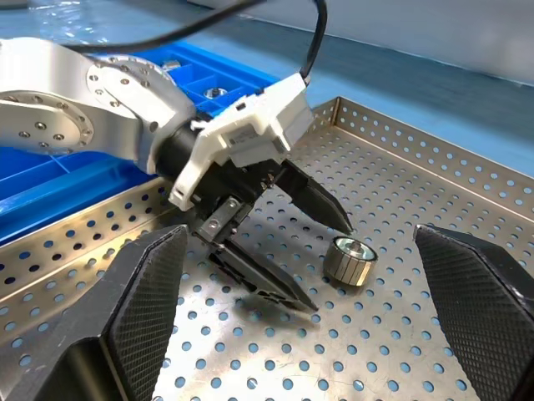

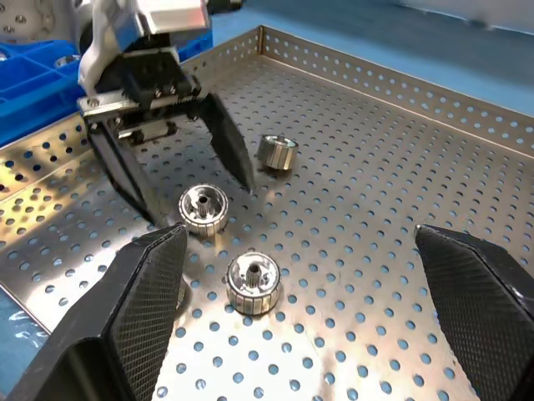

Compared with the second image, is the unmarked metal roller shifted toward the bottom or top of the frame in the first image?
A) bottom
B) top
A
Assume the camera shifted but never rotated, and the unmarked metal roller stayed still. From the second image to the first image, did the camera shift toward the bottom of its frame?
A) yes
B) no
B
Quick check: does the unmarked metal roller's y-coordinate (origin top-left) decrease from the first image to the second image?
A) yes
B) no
A
